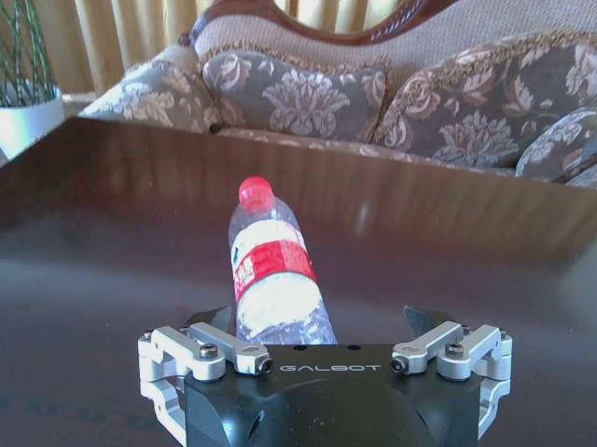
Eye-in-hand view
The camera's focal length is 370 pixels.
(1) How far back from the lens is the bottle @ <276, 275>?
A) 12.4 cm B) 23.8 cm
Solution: B
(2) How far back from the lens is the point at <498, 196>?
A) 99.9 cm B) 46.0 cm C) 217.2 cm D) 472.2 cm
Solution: B
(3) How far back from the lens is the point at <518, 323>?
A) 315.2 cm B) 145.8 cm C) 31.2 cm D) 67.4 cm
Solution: C
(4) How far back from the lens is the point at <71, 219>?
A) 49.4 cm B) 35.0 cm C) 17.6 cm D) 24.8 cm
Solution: B
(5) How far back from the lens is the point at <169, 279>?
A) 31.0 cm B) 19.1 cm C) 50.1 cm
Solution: A
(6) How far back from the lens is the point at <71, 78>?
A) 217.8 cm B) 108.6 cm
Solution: A
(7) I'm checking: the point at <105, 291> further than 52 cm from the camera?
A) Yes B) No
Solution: B
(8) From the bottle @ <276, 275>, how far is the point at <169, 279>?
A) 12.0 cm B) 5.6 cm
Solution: A
